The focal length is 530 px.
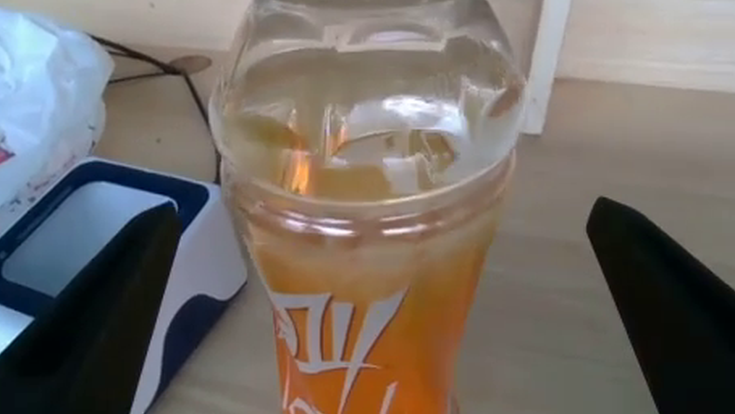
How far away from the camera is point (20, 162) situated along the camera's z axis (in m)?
0.307

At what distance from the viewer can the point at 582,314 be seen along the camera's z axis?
0.917 feet

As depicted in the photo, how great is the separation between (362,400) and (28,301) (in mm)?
153

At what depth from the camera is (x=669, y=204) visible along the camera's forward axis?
1.144 feet

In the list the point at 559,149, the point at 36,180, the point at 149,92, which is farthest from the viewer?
the point at 149,92

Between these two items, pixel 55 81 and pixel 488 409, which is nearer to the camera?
pixel 488 409

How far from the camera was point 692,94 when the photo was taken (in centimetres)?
46.1

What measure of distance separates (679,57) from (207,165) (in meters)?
0.400

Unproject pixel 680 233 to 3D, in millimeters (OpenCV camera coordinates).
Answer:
(191, 17, 327)

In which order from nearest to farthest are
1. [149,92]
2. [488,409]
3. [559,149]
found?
[488,409]
[559,149]
[149,92]

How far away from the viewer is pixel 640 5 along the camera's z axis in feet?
1.471

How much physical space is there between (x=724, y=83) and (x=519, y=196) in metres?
0.246

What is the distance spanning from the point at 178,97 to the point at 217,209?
27.6 cm

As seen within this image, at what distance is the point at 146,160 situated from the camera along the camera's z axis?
40.1 centimetres

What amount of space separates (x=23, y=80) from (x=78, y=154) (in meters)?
0.122

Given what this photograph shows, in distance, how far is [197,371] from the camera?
250mm

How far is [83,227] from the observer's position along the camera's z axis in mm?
232

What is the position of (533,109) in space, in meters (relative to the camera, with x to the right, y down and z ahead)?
(0.124, -0.072, 0.405)

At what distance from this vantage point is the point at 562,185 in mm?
366

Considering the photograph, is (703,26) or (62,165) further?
(703,26)

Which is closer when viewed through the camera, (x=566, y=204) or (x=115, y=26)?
(x=566, y=204)

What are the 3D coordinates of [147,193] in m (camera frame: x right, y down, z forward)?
(-0.104, -0.006, 0.248)

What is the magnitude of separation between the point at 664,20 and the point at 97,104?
0.447m
